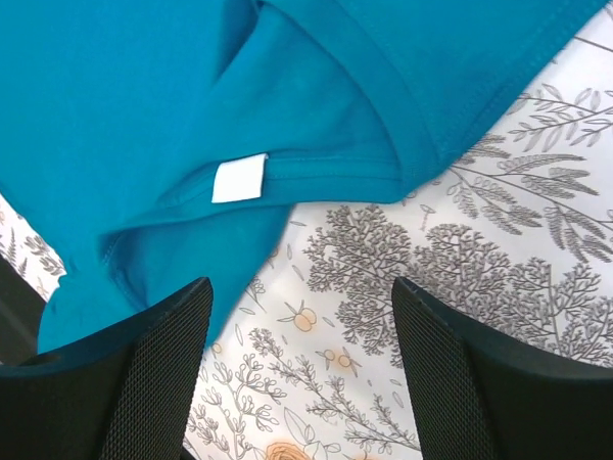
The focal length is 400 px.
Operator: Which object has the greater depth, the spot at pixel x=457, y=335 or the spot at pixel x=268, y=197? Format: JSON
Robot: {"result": "spot at pixel x=268, y=197"}
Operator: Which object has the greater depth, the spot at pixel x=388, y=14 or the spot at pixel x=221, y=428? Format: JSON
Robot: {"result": "spot at pixel x=221, y=428"}
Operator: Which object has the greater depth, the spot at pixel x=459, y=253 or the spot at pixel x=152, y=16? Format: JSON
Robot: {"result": "spot at pixel x=152, y=16"}
